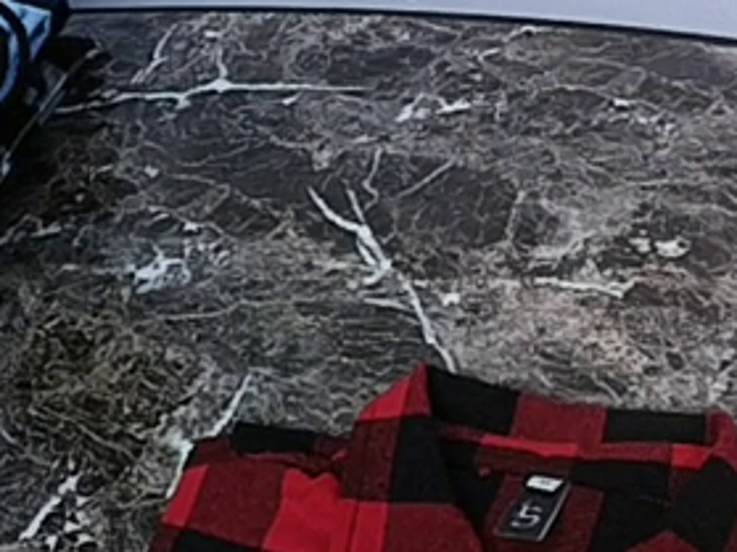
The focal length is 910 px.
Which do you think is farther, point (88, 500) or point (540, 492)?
point (88, 500)

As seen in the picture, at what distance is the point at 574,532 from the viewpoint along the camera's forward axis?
0.30 m

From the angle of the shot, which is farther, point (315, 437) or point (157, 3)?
point (157, 3)

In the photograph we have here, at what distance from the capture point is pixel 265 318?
0.44 meters

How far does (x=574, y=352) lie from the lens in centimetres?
39.0

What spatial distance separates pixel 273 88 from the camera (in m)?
0.56

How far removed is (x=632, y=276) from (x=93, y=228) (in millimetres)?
299

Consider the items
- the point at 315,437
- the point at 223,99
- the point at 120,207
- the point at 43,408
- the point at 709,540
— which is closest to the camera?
the point at 709,540

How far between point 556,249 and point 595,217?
2.9 centimetres

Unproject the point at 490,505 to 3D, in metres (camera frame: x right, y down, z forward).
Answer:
(0.046, 0.082, 0.321)

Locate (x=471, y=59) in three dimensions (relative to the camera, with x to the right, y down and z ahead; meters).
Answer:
(0.065, -0.131, 0.544)

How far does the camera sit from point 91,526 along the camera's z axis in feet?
1.22

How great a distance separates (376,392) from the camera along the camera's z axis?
0.40m

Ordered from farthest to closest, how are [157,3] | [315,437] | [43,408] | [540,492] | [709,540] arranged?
[157,3], [43,408], [315,437], [540,492], [709,540]

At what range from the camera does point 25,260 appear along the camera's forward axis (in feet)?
1.64

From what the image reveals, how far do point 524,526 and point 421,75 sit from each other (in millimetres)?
318

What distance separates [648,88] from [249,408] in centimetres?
28.6

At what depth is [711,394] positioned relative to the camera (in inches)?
14.31

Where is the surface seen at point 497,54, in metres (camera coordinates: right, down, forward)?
(0.082, -0.134, 0.543)

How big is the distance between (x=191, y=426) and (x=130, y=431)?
30 millimetres

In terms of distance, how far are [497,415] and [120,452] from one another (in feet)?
0.56

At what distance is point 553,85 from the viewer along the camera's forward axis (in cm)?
51.4

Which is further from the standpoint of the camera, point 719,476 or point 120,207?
point 120,207
